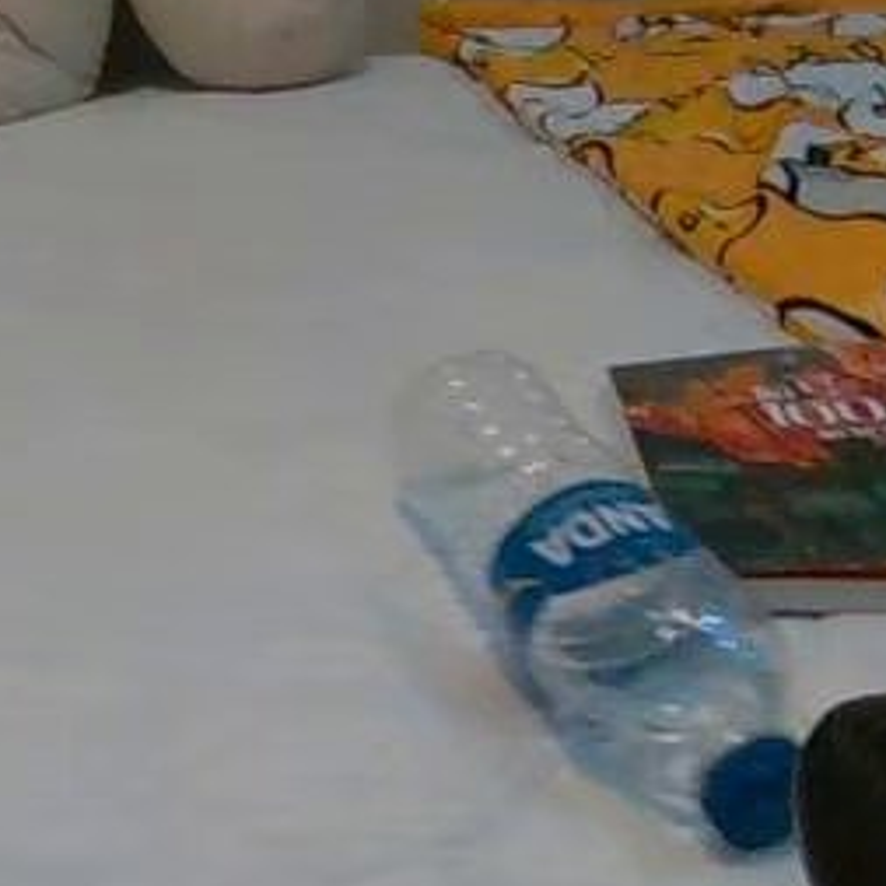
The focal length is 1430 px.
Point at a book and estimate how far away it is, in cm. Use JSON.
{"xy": [877, 474], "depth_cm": 49.0}
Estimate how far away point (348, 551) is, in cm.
49.9
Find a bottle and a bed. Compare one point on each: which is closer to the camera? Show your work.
Bottle: at (600, 590), depth ≈ 38.9 cm
Bed: at (110, 667), depth ≈ 44.8 cm
Compare the depths: 38.9 < 44.8
Answer: bottle
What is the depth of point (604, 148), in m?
0.911
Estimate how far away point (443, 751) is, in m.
0.401
